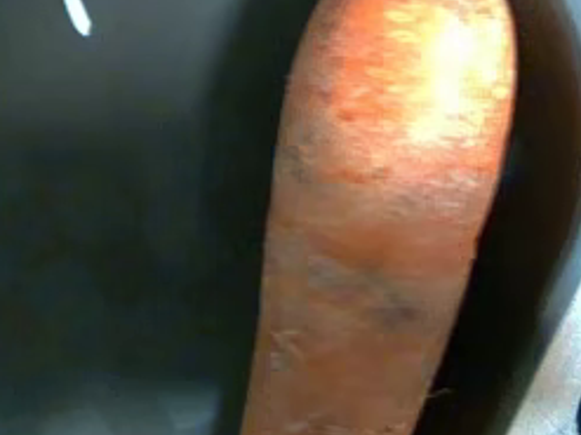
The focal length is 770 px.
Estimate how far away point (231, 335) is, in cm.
12.9
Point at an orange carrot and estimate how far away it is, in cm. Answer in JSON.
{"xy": [403, 74], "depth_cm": 8.9}
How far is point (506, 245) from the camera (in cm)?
10.9
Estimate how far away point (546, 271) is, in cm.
10.3
